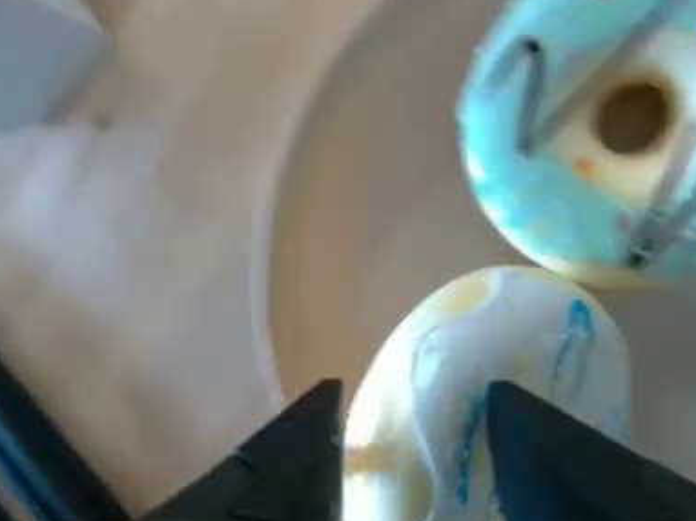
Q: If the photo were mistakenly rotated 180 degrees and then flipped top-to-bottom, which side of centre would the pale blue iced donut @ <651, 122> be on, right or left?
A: left
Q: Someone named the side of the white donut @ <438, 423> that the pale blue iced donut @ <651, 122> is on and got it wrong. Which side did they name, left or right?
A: left
